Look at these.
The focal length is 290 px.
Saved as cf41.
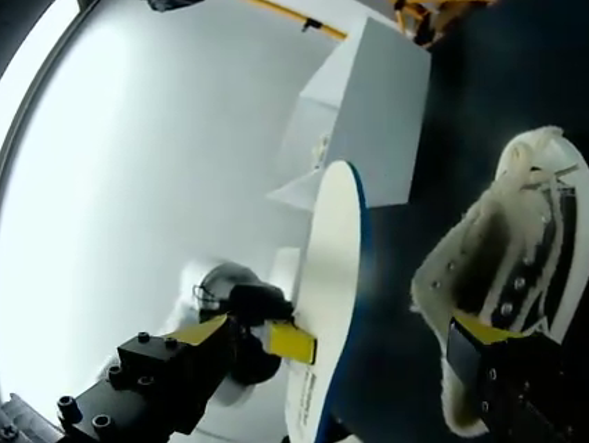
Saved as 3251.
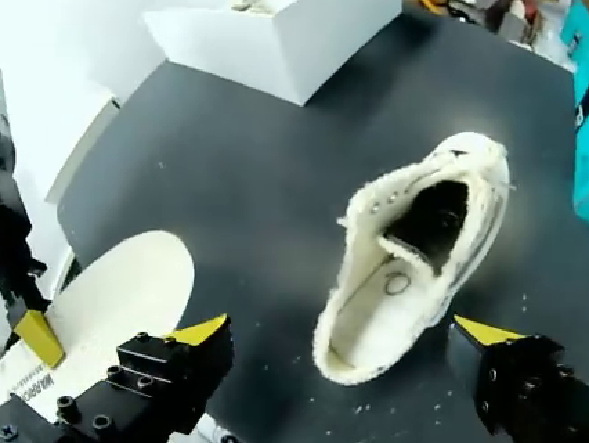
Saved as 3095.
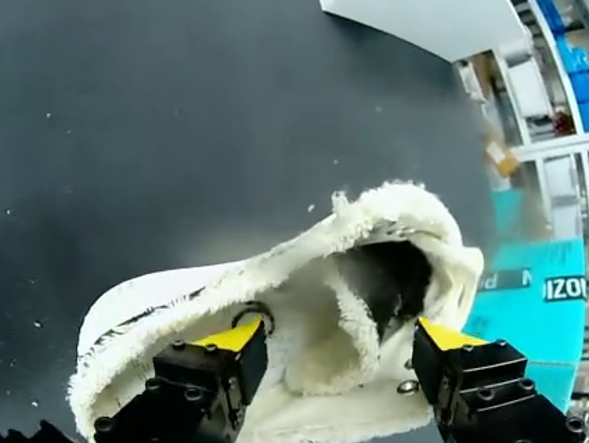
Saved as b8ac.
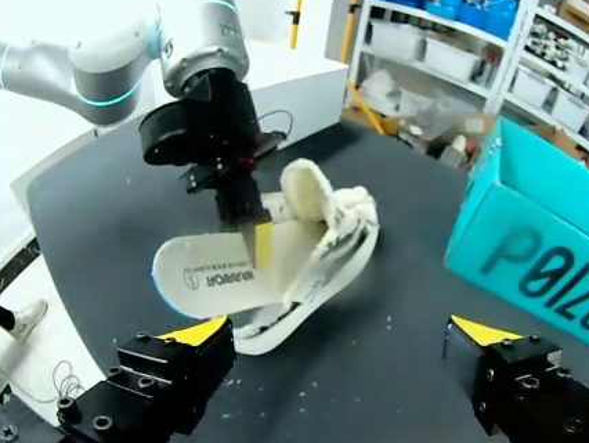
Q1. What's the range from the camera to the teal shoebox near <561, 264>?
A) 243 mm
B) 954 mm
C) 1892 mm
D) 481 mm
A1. A

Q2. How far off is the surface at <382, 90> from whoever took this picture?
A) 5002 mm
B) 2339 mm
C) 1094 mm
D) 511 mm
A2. B

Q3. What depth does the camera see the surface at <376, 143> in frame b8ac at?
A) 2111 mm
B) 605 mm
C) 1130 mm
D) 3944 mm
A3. B

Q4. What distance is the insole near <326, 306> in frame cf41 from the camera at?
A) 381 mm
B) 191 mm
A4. B

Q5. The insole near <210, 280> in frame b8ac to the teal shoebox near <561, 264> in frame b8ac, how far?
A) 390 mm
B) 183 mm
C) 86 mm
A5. A

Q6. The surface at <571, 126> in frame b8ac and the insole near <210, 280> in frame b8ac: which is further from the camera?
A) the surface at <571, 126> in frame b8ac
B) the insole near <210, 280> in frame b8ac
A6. A

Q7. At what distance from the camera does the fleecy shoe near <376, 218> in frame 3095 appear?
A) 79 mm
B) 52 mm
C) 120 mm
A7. A

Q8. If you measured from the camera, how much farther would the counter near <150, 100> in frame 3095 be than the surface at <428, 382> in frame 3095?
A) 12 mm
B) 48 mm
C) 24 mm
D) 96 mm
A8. B

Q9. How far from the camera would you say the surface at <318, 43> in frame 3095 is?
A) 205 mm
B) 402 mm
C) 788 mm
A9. A

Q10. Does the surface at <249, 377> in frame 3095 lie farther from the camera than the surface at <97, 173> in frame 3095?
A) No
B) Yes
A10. A

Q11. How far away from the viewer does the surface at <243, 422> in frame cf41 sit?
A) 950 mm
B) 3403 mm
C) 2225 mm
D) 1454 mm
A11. D

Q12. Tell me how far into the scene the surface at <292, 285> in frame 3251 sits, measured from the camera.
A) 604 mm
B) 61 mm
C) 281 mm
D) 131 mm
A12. C

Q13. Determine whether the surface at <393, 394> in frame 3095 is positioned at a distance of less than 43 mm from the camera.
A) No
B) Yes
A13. A

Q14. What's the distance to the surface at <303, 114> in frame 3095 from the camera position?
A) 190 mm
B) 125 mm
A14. A

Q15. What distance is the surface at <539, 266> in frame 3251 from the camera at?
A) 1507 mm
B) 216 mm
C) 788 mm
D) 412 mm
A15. B

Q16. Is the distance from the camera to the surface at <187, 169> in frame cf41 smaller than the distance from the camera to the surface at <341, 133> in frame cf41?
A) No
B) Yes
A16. A

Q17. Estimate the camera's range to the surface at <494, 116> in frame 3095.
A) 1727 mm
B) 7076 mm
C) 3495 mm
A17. A

